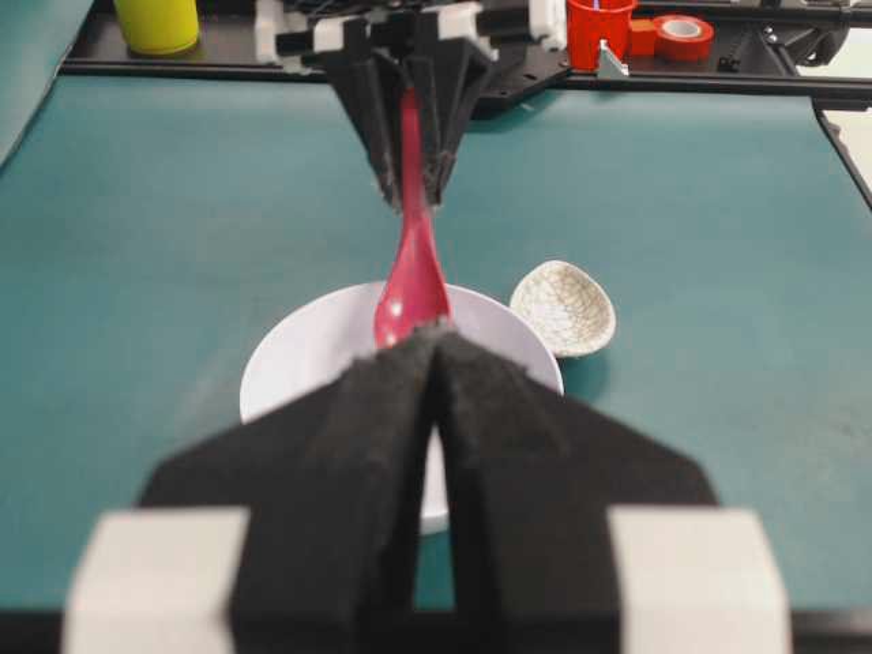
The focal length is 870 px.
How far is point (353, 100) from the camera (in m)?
0.344
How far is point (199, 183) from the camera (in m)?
0.650
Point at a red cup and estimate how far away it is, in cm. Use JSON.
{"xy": [600, 27], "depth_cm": 77.9}
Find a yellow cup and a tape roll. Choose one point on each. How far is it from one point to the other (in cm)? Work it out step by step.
Yellow cup: pixel (157, 22), depth ~ 78.2 cm
Tape roll: pixel (681, 30), depth ~ 83.7 cm
Gap in the image plane ~ 49.1 cm
Depth gap = 83.7 - 78.2 = 5.5 cm
Distance = sqrt(gap in the image plane**2 + depth gap**2) = sqrt(49.1**2 + 5.5**2) = 49.4 cm
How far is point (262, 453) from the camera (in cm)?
7.1
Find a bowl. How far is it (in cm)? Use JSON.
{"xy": [307, 375], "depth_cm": 46.3}
